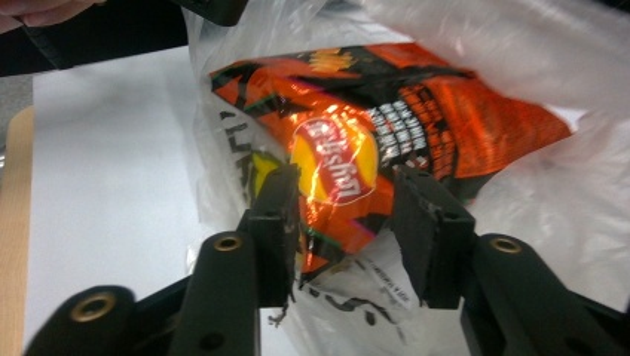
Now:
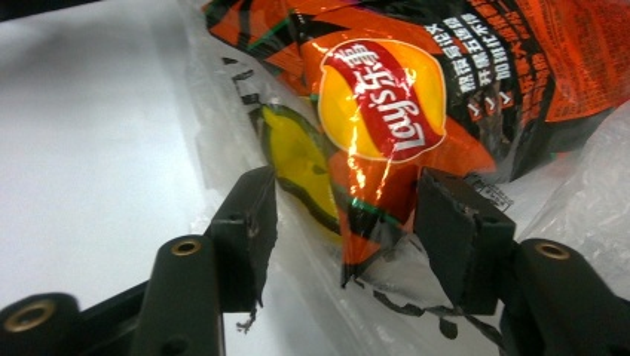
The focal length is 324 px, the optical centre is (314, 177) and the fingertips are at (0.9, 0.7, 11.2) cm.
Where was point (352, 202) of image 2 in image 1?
[308, 230]
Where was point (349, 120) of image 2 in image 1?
[310, 175]
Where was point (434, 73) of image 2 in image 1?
[369, 145]
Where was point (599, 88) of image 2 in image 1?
[495, 154]
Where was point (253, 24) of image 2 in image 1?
[248, 93]
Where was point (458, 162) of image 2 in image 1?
[385, 205]
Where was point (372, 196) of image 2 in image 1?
[322, 227]
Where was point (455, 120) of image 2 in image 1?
[384, 177]
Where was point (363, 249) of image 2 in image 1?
[314, 262]
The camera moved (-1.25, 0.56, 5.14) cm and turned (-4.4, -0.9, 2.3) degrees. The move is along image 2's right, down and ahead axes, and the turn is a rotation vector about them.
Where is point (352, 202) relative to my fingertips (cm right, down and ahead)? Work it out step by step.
Match in image 1: (308, 230)
Lens distortion: small
With the camera's turn undone = (308, 230) rotated by (4.4, 0.9, -2.3) degrees = (315, 205)
Shift in x = 315 - 352 = -37 px
Pixels from centre = 315 - 314 = 1 px
Depth = (focal length * move right - pixels from centre * move ahead) / shift = (324 * (-1.25) - 1 * 5.14) / (-37) = (-405 - 5.14) / (-37) = -410.14 / (-37) = 11.1 cm
Right of the camera = (x - centre x) * depth / focal length = (352 - 314) * 11.1 / 324 = 1.3 cm
Down from the camera = (y - centre y) * depth / focal length = (202 - 177) * 11.1 / 324 = 0.9 cm
Offset = (right, down, depth) - fingertips = (1.3, 0.9, 11.1) - (0.9, 0.7, 11.2) = (0.4, 0.2, -0.1) cm
Between the fingers? yes
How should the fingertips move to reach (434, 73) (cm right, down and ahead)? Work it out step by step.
Match in image 1: (369, 145)
Lens distortion: small
With the camera's turn undone = (369, 145) rotated by (4.4, 0.9, -2.3) degrees = (373, 117)
Shift in x = 373 - 434 = -61 px
Pixels from centre = 373 - 314 = 59 px
Depth = (focal length * move right - pixels from centre * move ahead) / shift = (324 * (-1.25) - 59 * 5.14) / (-61) = (-405 - 303.26) / (-61) = -708.26 / (-61) = 11.6 cm
Right of the camera = (x - centre x) * depth / focal length = (434 - 314) * 11.6 / 324 = 4.3 cm
Down from the camera = (y - centre y) * depth / focal length = (73 - 177) * 11.6 / 324 = -3.7 cm
Offset = (right, down, depth) - fingertips = (4.3, -3.7, 11.6) - (0.9, 0.7, 11.2) = (3.4, -4.4, 0.4) cm
Between the fingers? no
